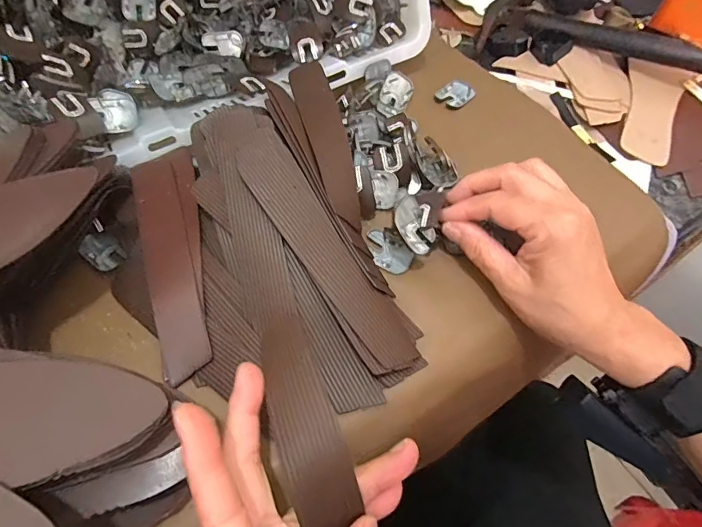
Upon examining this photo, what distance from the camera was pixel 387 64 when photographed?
0.42 metres

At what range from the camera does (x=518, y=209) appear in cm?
27.9

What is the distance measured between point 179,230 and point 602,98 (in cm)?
42.6

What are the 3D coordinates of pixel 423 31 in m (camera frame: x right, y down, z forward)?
(0.070, -0.225, 0.425)

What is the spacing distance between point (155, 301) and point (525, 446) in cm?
46.2

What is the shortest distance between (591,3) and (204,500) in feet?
1.92

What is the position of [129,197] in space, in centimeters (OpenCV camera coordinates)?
(-16.9, -5.1, 33.4)

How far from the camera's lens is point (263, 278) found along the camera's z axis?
12.01 inches

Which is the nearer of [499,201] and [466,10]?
[499,201]

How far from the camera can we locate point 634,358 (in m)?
0.28

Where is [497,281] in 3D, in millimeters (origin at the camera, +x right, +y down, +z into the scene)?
(95, 11, 299)

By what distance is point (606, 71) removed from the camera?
1.568ft

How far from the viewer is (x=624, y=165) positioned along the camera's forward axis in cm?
42.3

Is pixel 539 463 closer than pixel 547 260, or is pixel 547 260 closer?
pixel 547 260

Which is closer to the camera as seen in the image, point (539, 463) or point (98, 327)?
point (98, 327)

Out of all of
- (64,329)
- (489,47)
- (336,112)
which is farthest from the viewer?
(489,47)

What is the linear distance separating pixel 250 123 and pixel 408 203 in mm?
127

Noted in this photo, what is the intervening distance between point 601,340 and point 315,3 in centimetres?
39.3

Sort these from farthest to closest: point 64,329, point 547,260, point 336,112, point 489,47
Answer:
1. point 489,47
2. point 336,112
3. point 64,329
4. point 547,260

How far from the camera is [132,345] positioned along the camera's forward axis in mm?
302

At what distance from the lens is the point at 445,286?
33.2 cm

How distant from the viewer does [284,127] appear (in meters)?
0.33

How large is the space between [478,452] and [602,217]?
1.076 ft
